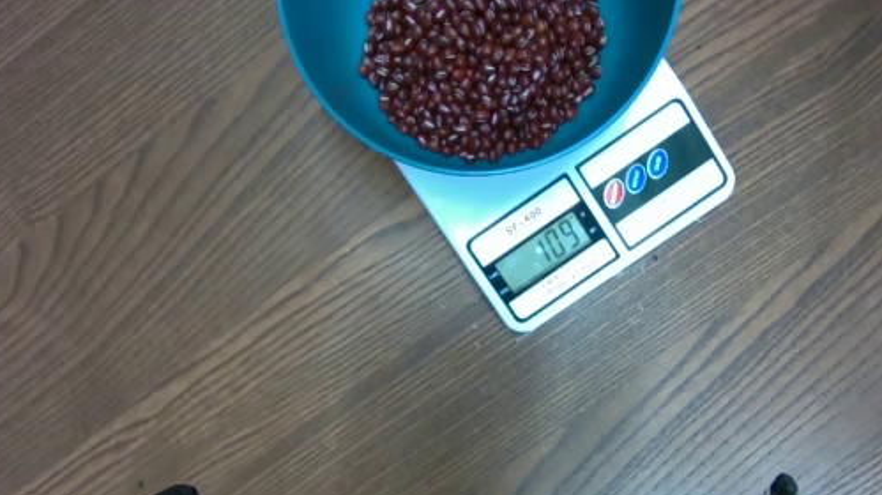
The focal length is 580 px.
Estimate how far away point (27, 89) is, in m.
0.344
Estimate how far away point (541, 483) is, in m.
0.344
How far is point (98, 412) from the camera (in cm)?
35.0
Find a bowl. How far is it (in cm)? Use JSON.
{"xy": [638, 29], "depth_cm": 26.1}
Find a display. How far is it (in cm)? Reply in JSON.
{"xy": [561, 241], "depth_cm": 32.1}
